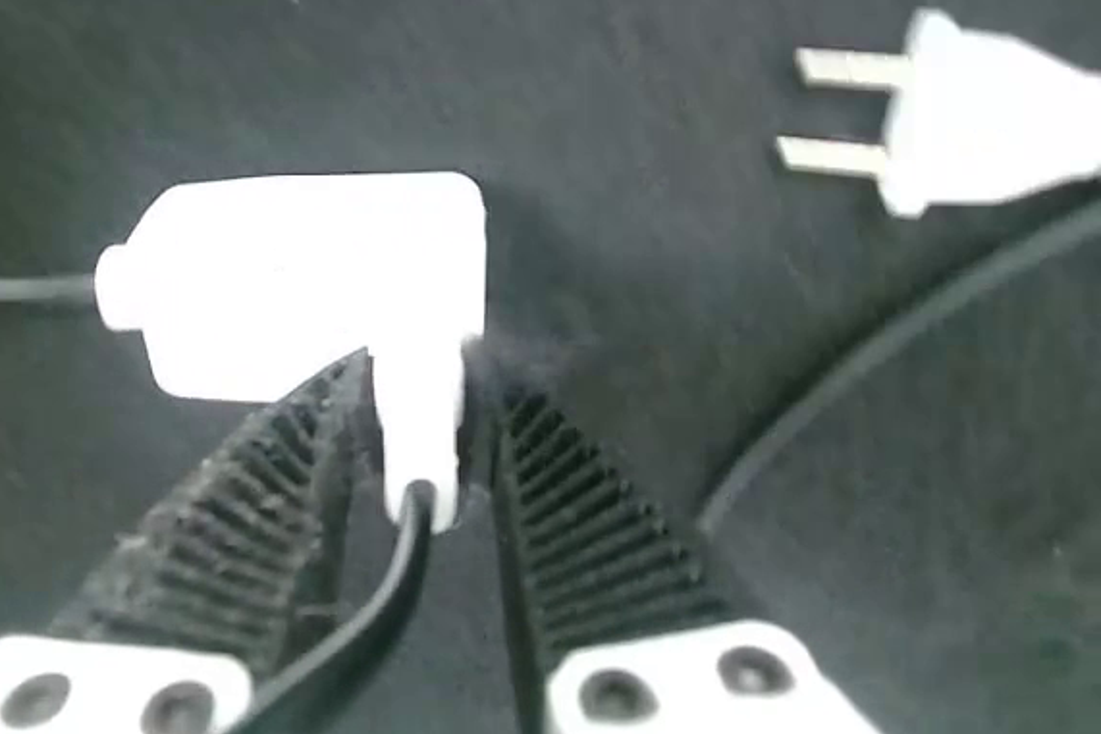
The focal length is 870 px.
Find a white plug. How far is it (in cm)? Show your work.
Location: (992, 118)
Edge pixels: (939, 12), (939, 203)
Apparent span = 203 - 12 = 191 px
Physical span ~ 2.7 cm
Distance from the camera = focal length * physical span / apparent span = 870 * 2.7 / 191 = 12.3 cm
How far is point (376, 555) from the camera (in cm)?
16.3
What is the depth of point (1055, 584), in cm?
16.3
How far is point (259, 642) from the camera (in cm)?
8.1
